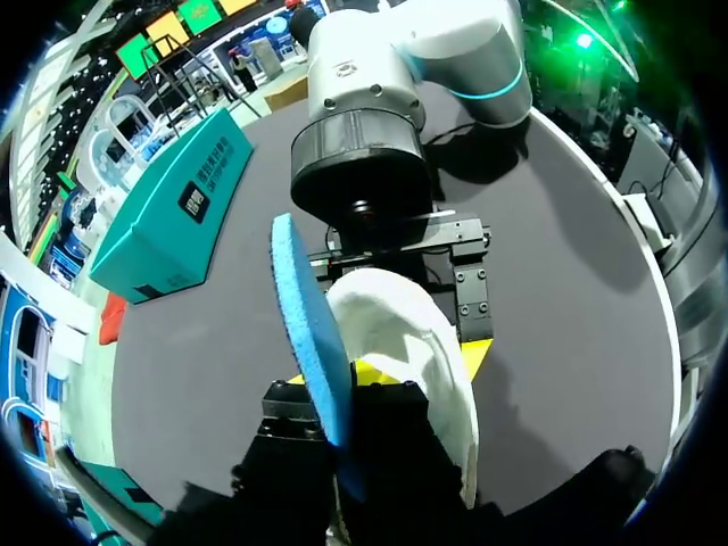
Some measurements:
Prompt: From this vantage point, how far off is the point at x=520, y=410?
A: 22 centimeters B: 36 centimeters C: 58 centimeters D: 13 centimeters
Response: D

Prompt: Is the point at x=544, y=147 farther from the camera than the point at x=539, y=217?
A: Yes B: No
Response: A

Prompt: Distance from camera to the point at x=248, y=360: does it exceed 10 centimeters?
A: Yes B: No
Response: A

Prompt: farther from camera: the point at x=412, y=123 or the point at x=330, y=91?
A: the point at x=330, y=91 B: the point at x=412, y=123
Response: A

